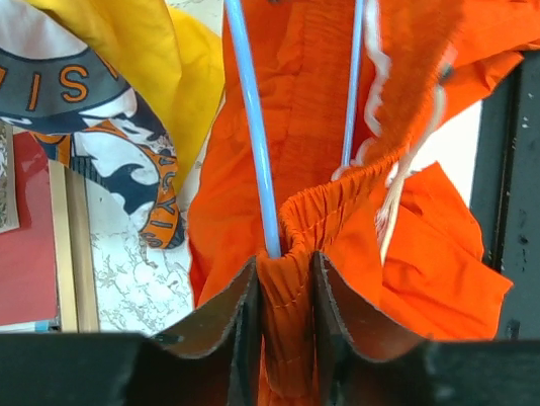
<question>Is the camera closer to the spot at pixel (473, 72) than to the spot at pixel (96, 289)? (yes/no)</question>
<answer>Yes.</answer>
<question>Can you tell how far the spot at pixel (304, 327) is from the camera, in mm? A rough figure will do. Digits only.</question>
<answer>116</answer>
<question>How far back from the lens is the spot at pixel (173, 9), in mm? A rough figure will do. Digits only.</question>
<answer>399</answer>
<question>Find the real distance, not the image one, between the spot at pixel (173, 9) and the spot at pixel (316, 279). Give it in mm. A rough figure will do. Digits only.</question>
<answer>365</answer>
